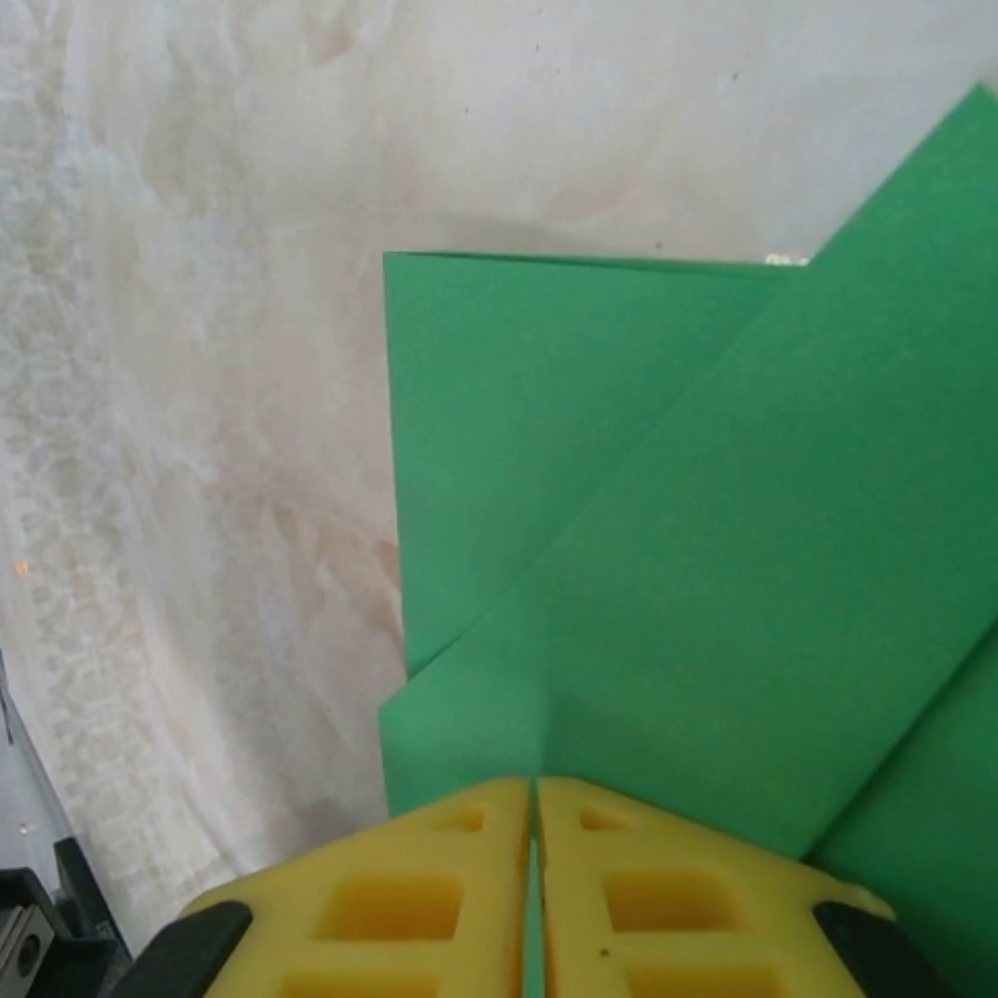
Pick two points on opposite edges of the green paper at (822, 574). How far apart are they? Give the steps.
Physical size ≈ 3.0 cm
Edge pixels: (659, 420), (940, 686)
Apparent size = √((940 - 659)² + (686 - 420)²) = 387 px
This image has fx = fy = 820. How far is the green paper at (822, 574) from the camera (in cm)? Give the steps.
Depth = focal length · physical size / apparent size = 820 · 3.0 / 387 = 6.4 cm
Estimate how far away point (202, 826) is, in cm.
22.6
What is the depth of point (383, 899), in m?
0.070
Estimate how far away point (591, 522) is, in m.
0.080
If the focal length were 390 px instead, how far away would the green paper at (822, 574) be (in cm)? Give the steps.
Depth = focal length · physical size / apparent size = 390 · 3.0 / 387 = 3.0 cm
